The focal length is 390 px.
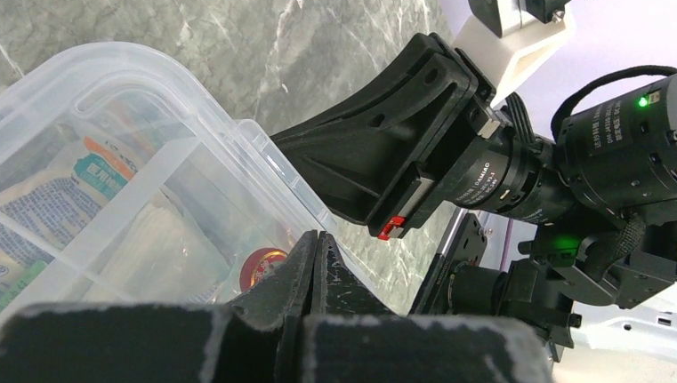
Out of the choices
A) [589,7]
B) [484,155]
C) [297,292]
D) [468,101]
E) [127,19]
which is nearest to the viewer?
[297,292]

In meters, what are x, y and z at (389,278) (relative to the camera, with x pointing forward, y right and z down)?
(0.410, 0.054, 0.093)

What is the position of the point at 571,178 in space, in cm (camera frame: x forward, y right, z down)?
(20.8, 12.6, -0.7)

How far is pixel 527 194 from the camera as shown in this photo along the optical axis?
0.224 metres

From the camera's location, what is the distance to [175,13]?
0.244 meters

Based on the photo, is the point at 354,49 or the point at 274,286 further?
the point at 354,49

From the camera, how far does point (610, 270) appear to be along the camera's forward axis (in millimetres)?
238

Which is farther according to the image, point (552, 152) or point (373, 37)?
point (373, 37)

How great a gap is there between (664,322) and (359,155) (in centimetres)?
33.7

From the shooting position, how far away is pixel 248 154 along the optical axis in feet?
0.464

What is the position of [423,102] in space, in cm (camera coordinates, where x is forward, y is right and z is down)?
(17.7, 3.9, -4.1)

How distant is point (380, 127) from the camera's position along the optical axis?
0.188 m

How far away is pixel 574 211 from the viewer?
23.9 centimetres

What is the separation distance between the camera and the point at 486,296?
1.437 feet

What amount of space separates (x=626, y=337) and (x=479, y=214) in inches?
9.00

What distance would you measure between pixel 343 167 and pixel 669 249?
0.688 feet

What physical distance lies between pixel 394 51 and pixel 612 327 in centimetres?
34.3

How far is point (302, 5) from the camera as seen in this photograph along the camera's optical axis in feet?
1.039

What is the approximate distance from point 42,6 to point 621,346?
0.508m

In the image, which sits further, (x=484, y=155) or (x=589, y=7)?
(x=589, y=7)

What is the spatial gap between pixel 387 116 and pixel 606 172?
0.374 ft

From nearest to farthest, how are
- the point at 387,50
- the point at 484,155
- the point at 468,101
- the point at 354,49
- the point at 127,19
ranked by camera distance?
the point at 468,101 < the point at 484,155 < the point at 127,19 < the point at 354,49 < the point at 387,50

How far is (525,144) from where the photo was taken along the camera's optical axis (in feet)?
0.705
